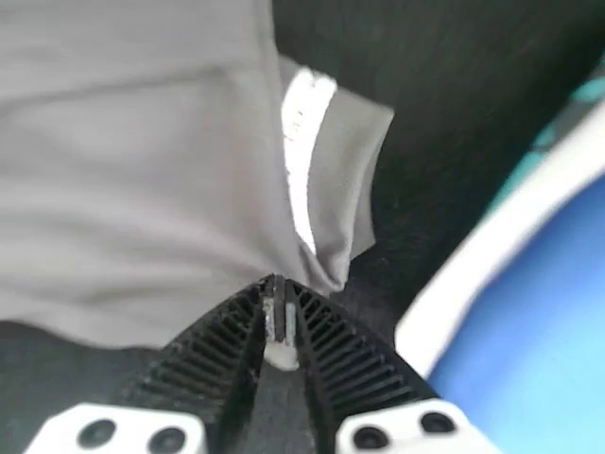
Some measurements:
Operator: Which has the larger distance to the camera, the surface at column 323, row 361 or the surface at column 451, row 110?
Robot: the surface at column 451, row 110
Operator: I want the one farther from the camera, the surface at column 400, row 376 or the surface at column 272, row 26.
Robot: the surface at column 272, row 26
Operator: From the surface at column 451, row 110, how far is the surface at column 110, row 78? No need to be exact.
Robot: 12 centimeters
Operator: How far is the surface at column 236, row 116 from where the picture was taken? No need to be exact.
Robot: 15 centimeters
